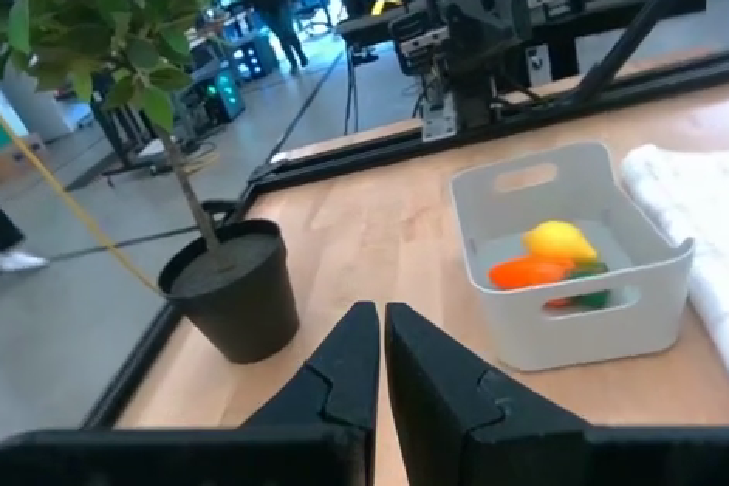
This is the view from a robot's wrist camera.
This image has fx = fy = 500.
What width must the gripper clear to close on the fruit at pixel (559,240)? Give it in inches. 2.1
For this image, determine the depth of the fruit at pixel (559,240). Give it in inches. 16.2
